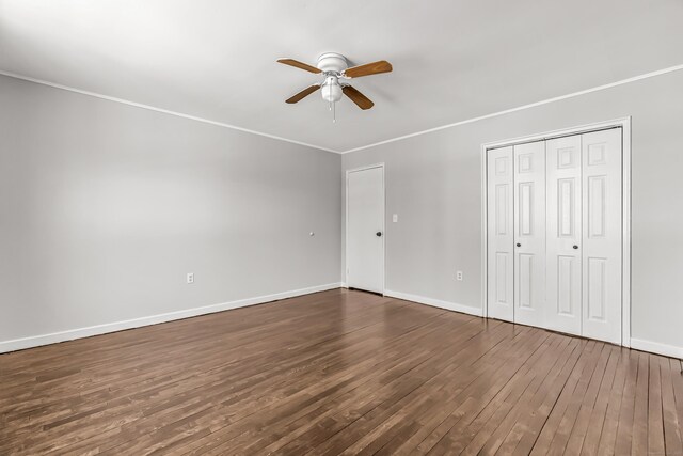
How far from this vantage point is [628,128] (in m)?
2.95

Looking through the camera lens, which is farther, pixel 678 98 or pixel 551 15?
pixel 678 98

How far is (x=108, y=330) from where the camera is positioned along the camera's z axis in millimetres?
3352

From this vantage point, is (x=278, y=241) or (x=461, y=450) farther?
(x=278, y=241)

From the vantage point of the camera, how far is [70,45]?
238 centimetres

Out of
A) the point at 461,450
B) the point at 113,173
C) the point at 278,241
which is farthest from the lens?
the point at 278,241

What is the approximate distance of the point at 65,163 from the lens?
314 cm

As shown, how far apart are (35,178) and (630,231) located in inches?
224

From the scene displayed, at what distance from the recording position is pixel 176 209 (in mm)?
3857

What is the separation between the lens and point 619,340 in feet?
9.91

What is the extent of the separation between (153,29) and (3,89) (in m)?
1.89

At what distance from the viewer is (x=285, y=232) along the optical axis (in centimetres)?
496

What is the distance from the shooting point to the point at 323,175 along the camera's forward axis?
5.52m

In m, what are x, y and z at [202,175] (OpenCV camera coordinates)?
(-1.82, -0.68, 4.07)

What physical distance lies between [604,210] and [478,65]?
76.6 inches

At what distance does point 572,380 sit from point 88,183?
4780 mm

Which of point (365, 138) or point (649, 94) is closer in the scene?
point (649, 94)

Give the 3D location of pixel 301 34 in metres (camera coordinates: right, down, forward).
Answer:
(-0.28, -1.37, 2.21)

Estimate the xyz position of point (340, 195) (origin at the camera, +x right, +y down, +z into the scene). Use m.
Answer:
(-0.01, -0.60, 5.82)

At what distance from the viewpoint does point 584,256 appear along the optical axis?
323cm

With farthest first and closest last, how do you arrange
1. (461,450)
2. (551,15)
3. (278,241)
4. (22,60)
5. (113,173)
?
(278,241)
(113,173)
(22,60)
(551,15)
(461,450)

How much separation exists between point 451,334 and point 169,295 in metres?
3.33

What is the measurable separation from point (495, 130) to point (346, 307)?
3.02m
